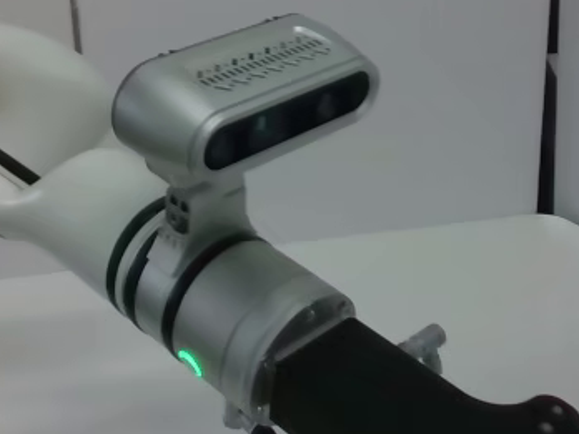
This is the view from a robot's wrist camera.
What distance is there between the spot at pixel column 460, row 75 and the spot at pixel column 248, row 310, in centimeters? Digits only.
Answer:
54.1
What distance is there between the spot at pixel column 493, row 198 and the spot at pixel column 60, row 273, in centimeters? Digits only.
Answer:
39.1
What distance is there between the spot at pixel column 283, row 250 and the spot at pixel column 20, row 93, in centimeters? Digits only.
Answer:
42.2
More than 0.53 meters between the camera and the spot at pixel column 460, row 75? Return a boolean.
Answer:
True
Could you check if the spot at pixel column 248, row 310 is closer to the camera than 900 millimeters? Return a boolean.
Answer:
True
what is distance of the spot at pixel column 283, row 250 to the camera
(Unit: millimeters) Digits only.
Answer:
858
